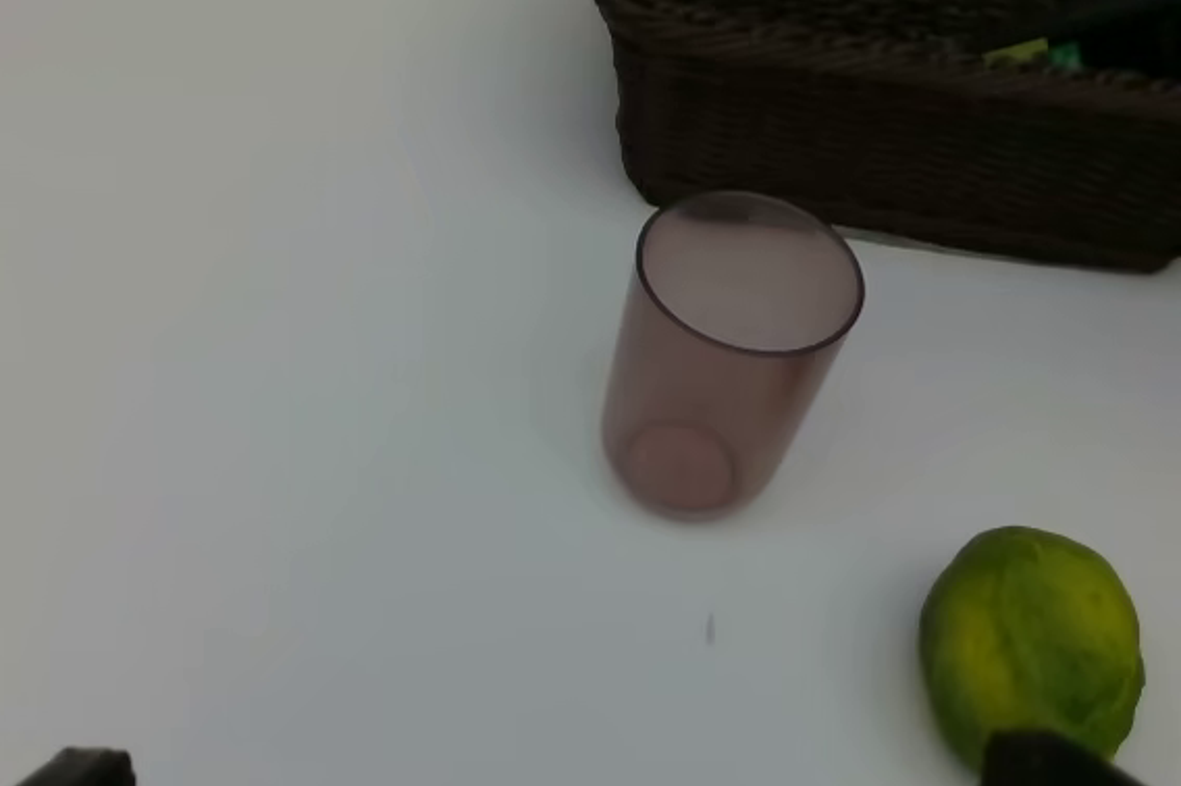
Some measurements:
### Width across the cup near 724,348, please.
6.3cm

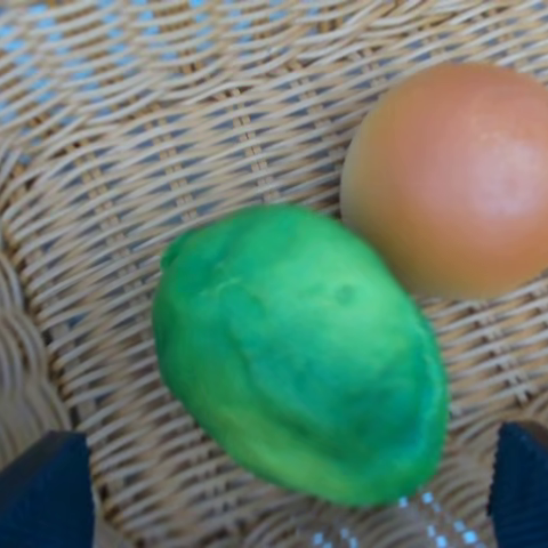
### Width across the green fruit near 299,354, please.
5.4cm

